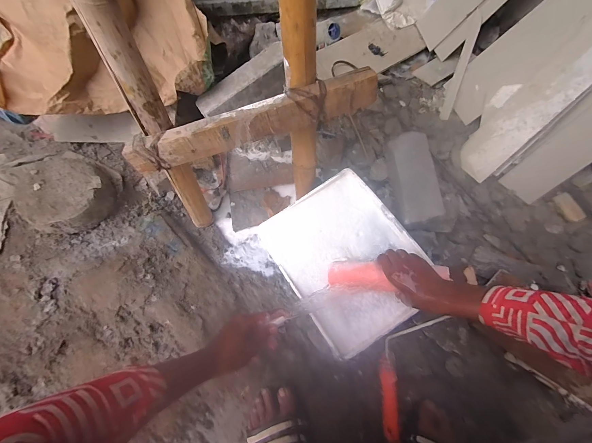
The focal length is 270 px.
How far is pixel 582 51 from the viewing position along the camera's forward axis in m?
0.58

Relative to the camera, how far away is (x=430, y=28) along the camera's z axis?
87.7cm

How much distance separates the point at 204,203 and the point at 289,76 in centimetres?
37.3

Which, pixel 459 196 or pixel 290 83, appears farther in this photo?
pixel 459 196

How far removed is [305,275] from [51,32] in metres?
0.77

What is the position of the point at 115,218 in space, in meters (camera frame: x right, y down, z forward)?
(-0.495, -0.009, 0.729)

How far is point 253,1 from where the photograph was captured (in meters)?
0.86

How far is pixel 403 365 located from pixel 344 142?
24.13 inches

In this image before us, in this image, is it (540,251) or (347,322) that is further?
(540,251)

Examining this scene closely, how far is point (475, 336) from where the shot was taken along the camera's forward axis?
64.0 cm

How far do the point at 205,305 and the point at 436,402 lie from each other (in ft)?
1.83

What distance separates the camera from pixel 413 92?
0.82 metres

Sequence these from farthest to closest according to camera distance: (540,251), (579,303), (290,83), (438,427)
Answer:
(540,251), (438,427), (290,83), (579,303)

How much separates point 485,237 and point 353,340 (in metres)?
0.46

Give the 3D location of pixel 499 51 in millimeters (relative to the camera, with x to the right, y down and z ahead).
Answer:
(546, -456, 713)

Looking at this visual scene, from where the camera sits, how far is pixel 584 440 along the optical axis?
0.29 m

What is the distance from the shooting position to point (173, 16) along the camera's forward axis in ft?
2.24

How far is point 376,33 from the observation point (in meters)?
0.88

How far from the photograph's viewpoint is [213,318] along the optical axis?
60.7 cm

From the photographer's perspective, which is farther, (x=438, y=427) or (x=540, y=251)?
(x=540, y=251)

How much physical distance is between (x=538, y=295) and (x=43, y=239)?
1.02 m

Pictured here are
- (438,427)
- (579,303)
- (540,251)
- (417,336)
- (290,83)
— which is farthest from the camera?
(540,251)

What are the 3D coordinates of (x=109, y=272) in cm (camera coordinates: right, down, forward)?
(-45.5, 12.5, 64.8)
